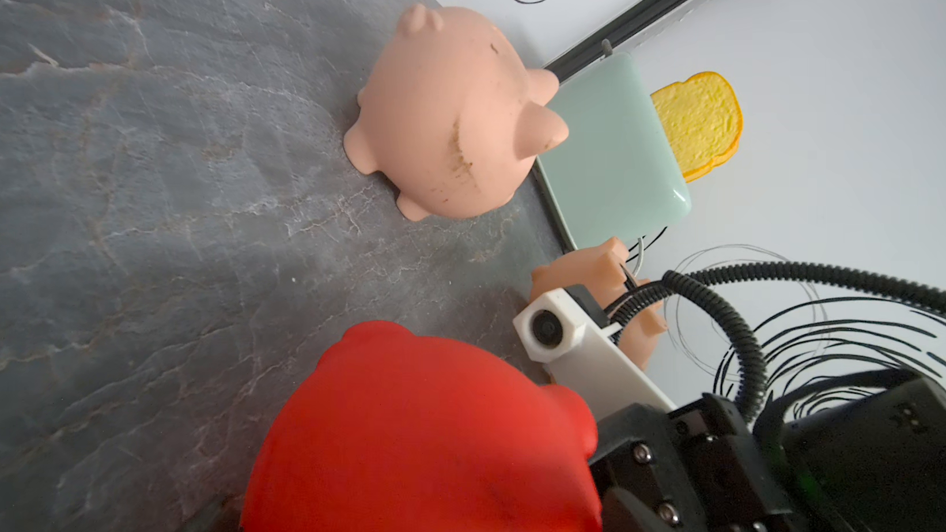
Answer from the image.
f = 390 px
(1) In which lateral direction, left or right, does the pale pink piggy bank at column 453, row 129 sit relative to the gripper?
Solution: Right, I think.
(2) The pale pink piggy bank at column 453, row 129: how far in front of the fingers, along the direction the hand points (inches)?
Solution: Approximately 6 inches.
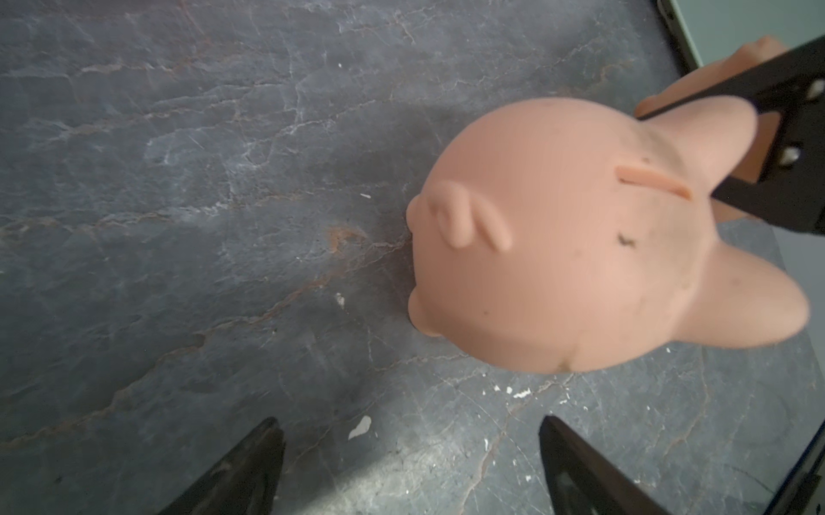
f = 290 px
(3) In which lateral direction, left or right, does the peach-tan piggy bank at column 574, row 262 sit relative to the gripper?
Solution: Right, I think.
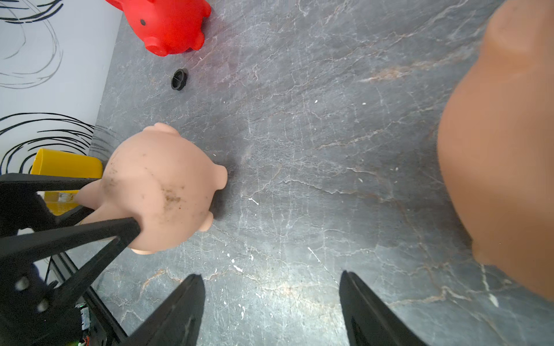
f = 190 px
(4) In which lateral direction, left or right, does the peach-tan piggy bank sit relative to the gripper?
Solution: Left, I think.
